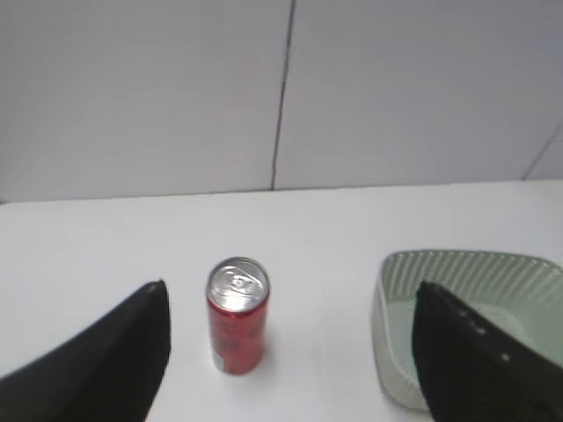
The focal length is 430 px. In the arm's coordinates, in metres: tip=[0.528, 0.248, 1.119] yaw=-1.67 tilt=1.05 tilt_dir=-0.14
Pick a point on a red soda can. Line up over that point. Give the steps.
Red soda can: pixel (238, 315)
Spot straight below the gripper: below the image
Error right in the image ≈ -0.023 m
Error up in the image ≈ 0.103 m
Image right, in the arm's axes = (cos(yaw), sin(yaw)) = (cos(-1.67), sin(-1.67)) = (-0.099, -0.995)
Image up, in the arm's axes = (-sin(yaw), cos(yaw)) = (0.995, -0.099)
Move = error right × image right + error up × image up = -0.023 × (-0.099, -0.995) + 0.103 × (0.995, -0.099) = (0.105, 0.013) m
New position = tip + move = (0.528, 0.248) + (0.105, 0.013) = (0.633, 0.261) m
Length of the move = √(0.105² + 0.013²) = 0.106 m
Lined up before moving (within 0.02 m)? 0.106 ≥ 0.02, so no
